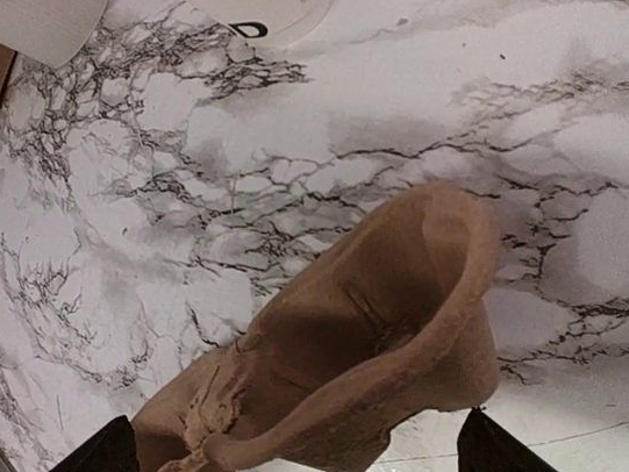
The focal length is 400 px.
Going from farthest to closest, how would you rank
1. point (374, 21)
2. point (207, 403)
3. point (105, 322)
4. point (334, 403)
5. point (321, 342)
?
point (105, 322)
point (374, 21)
point (321, 342)
point (207, 403)
point (334, 403)

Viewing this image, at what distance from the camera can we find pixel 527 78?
0.492 feet

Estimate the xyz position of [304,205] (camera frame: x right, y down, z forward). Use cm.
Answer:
(-0.5, -1.4, 18.5)

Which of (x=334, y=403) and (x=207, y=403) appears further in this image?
(x=207, y=403)

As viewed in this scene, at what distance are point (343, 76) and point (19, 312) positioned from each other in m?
0.326

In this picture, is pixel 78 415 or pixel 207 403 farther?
pixel 78 415

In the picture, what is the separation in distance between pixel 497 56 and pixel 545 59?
0.90 inches

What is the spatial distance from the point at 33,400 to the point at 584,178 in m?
0.404

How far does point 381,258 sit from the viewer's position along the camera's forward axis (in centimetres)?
14.2

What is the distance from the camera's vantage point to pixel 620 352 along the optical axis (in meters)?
0.121

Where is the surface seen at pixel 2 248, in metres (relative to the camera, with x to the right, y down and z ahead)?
(-0.307, 0.011, 0.313)

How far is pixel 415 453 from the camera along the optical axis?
5.81 inches

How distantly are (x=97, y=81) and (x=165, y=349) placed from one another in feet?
0.727

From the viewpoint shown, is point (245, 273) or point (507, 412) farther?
point (245, 273)

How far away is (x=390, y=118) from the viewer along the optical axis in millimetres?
173

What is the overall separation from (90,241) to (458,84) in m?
0.245

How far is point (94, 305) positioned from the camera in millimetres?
237

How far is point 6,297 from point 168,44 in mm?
275

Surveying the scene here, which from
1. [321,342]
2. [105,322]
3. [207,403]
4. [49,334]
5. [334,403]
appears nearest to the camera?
[334,403]

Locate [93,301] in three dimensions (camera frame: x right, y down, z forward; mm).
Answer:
(-147, 44, 238)

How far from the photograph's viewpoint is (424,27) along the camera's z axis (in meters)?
0.172

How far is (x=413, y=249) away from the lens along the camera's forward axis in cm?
13.4

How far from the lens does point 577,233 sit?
13.5 centimetres
